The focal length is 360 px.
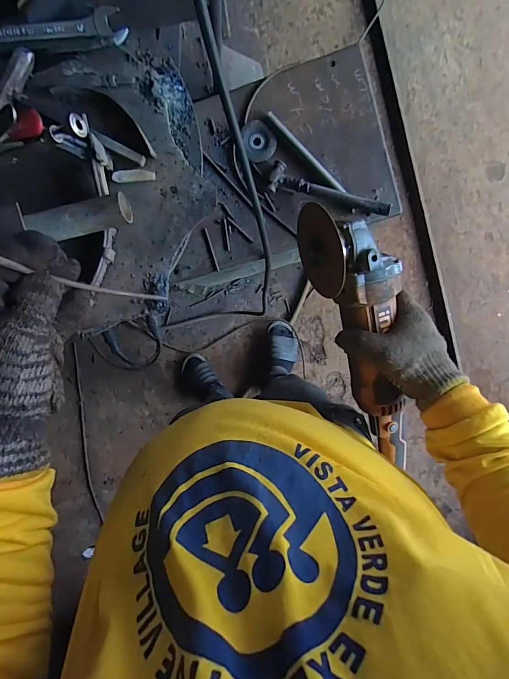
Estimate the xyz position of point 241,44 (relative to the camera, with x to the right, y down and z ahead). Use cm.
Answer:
(-4.0, -93.4, 115.3)

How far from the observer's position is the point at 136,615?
211 millimetres

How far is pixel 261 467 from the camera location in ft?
0.88

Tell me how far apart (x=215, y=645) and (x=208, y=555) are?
2.02 inches

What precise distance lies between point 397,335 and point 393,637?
0.28 m

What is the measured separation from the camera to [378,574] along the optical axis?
192mm

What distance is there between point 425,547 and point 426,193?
124.0 cm

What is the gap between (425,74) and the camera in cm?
115.9

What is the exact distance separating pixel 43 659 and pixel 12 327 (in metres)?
0.24

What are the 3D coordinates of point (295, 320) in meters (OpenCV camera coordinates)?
(0.141, -0.064, 1.248)

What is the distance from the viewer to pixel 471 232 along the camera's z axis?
1.22 m

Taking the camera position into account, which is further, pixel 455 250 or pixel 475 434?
pixel 455 250

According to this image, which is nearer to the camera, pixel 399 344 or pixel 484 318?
pixel 399 344

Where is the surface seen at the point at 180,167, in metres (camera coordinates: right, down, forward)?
(-0.083, -0.192, 0.407)

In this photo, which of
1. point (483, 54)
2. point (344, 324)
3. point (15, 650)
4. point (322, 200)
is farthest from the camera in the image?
point (483, 54)

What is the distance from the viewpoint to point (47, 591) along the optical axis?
0.28 m

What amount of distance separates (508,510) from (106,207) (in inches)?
18.54

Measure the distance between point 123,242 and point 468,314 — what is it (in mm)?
1192

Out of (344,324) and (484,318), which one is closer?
(344,324)

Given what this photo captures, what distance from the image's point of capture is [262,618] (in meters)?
0.18

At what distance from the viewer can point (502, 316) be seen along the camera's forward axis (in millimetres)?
1239

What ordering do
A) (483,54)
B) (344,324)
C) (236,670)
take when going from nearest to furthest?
(236,670)
(344,324)
(483,54)

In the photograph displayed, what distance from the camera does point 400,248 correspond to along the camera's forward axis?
1232mm
